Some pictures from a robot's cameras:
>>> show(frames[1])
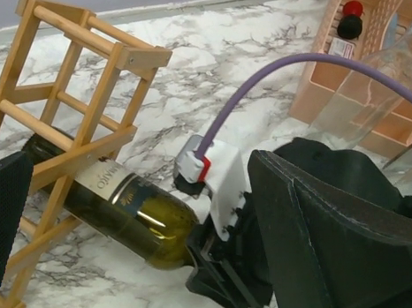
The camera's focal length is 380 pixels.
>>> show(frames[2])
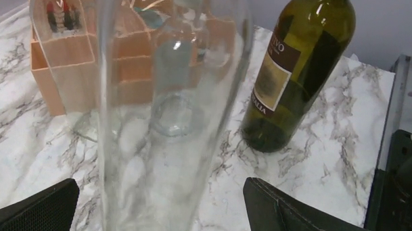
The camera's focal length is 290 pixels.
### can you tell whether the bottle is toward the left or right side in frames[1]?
Left.

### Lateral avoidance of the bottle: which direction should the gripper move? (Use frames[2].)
Left.

